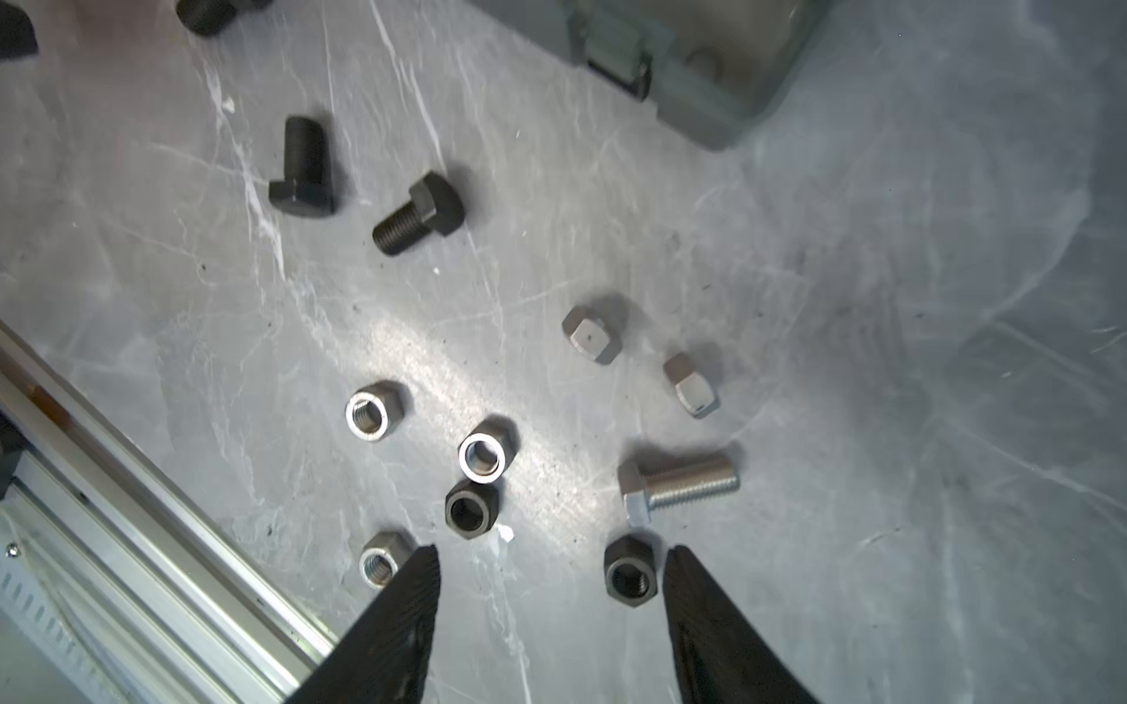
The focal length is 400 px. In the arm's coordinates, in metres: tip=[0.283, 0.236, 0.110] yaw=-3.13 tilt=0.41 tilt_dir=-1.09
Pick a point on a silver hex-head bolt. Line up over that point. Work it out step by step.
Silver hex-head bolt: pixel (677, 484)
Spot straight below the gripper: (585, 430)
Error right in the image: about 0.041 m
Error up in the image: about -0.015 m
Image right, in the arm's axes = (cos(yaw), sin(yaw)) = (cos(-3.13), sin(-3.13)) = (-1.000, -0.012)
Image up, in the arm's axes = (-sin(yaw), cos(yaw)) = (0.012, -1.000)
Move = error right * image right + error up * image up = 0.041 * (-1.000, -0.012) + (-0.015) * (0.012, -1.000) = (-0.041, 0.015) m
New position = tip + move = (0.283, 0.236) + (-0.041, 0.015) = (0.242, 0.251) m
Distance to move = sqrt((-0.041)^2 + 0.015^2) = 0.044 m
Lined up already (within 0.02 m)? 0.044 >= 0.02, so no
